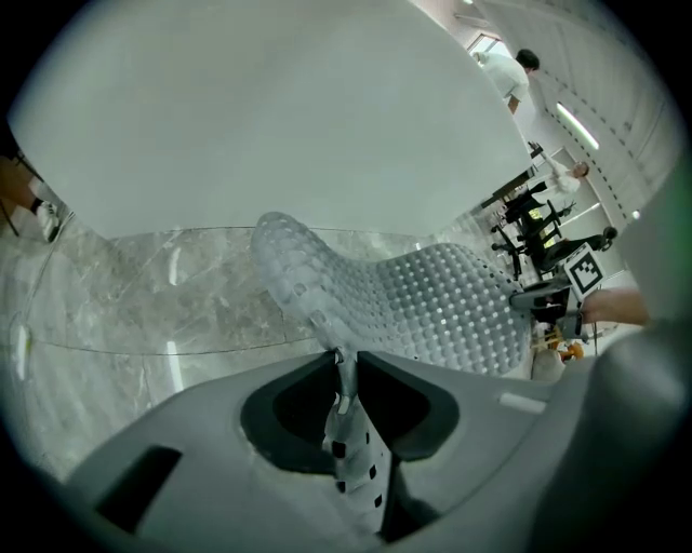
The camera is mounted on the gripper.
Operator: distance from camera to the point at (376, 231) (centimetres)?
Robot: Roughly 64.2 cm
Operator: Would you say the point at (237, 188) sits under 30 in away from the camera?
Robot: Yep
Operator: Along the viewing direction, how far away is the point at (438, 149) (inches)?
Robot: Roughly 11.7 in
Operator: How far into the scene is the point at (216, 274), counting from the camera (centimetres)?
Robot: Roughly 38.0 cm
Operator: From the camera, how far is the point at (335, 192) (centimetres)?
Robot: Roughly 40.2 cm
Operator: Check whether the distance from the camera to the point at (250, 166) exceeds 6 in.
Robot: Yep
